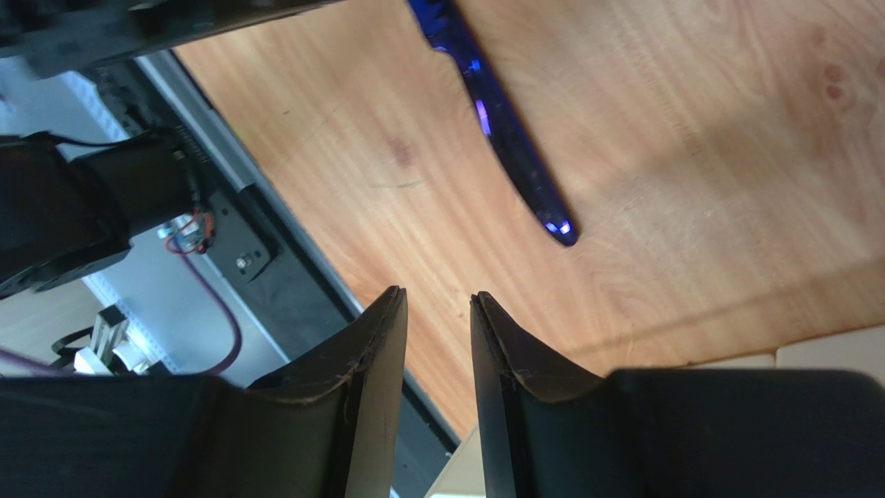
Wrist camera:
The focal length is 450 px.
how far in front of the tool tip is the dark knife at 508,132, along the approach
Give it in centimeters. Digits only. 7.5
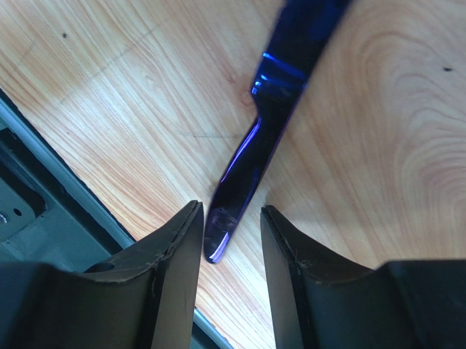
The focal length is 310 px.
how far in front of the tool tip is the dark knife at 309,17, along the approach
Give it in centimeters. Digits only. 2.3
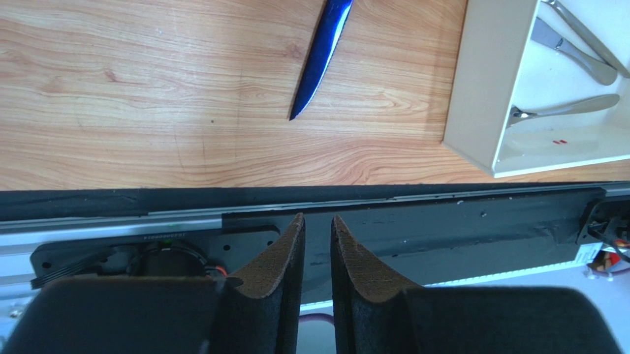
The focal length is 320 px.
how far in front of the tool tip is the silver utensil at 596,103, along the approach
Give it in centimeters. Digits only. 20.7
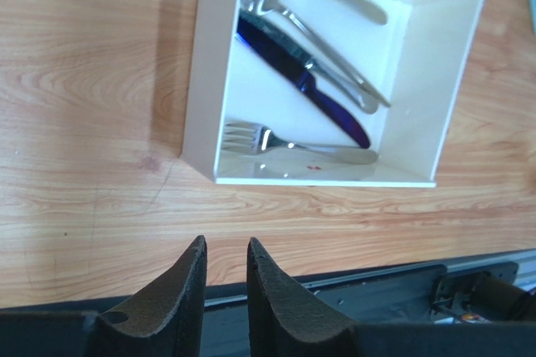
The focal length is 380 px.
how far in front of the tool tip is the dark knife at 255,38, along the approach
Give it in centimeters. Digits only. 21.1
